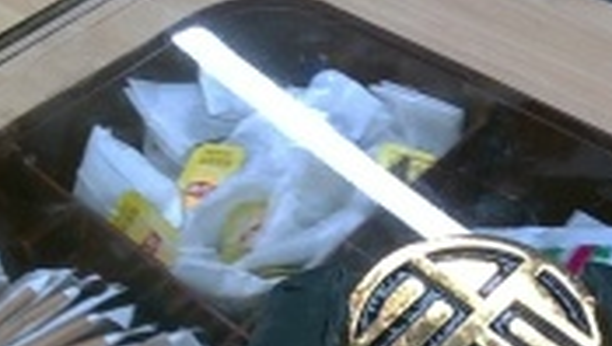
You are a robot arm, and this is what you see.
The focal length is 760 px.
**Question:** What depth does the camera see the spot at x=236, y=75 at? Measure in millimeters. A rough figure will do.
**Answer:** 326 mm

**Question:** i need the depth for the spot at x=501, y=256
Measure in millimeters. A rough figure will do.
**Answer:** 93 mm

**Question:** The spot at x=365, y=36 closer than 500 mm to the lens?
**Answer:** Yes

